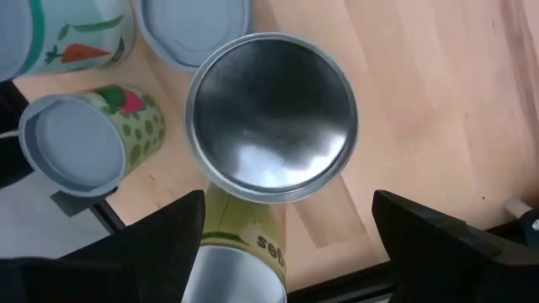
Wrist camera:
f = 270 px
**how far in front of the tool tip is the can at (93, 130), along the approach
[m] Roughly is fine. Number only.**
0.06

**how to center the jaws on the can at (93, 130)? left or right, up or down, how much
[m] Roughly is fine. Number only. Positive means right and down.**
(-0.11, -0.01)

